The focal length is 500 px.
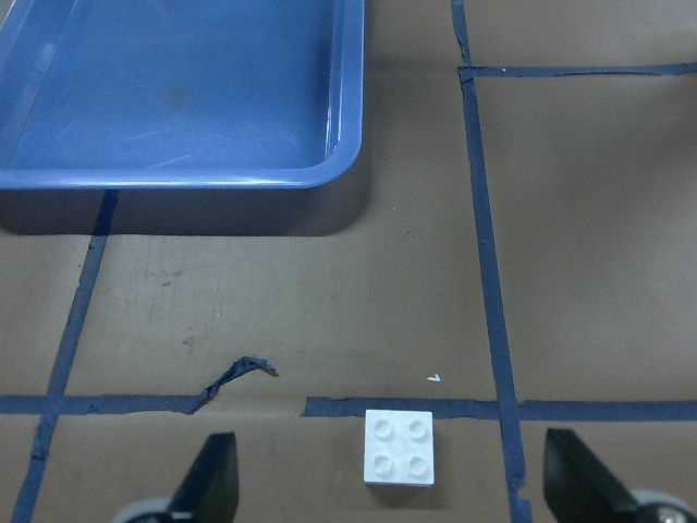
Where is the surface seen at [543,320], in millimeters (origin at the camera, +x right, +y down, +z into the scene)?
(105, 35, 280)

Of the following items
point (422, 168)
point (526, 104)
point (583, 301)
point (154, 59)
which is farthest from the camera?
point (154, 59)

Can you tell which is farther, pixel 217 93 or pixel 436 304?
pixel 217 93

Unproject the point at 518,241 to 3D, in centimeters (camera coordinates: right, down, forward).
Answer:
(9.9, -1.0, 30.4)

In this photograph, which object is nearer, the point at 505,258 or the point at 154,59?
the point at 505,258

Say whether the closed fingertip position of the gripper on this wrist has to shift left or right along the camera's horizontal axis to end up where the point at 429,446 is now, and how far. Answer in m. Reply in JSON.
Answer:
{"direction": "right", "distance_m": 0.024}

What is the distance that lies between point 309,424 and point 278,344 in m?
0.05

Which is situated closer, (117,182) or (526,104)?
(117,182)

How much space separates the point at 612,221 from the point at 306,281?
0.19 meters

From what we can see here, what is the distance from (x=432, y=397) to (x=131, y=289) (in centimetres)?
18.4

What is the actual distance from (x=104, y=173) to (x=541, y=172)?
0.890 feet

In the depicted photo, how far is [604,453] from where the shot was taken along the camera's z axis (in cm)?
24.7

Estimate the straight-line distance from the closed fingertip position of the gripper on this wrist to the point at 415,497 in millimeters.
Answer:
99

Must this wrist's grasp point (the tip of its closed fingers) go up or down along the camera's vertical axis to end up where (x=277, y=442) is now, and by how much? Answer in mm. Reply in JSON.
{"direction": "down", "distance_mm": 34}

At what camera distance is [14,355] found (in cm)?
28.1

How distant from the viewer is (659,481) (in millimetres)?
241

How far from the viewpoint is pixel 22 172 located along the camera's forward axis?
11.72 inches

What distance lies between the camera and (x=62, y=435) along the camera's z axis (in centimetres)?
26.0

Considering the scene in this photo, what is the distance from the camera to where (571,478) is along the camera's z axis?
5.02 inches

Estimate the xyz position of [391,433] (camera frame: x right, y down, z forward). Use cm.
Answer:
(1.7, 8.2, 23.5)

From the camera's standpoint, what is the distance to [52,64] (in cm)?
38.9

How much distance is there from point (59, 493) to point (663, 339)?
323mm

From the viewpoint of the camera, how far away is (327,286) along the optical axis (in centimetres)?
29.4

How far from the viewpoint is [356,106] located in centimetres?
31.2

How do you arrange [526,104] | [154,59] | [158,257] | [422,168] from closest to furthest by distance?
1. [158,257]
2. [422,168]
3. [526,104]
4. [154,59]

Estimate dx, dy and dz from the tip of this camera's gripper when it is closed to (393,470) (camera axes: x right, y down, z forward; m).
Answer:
(0.007, 0.036, 0.068)

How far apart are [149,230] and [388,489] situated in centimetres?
20.7
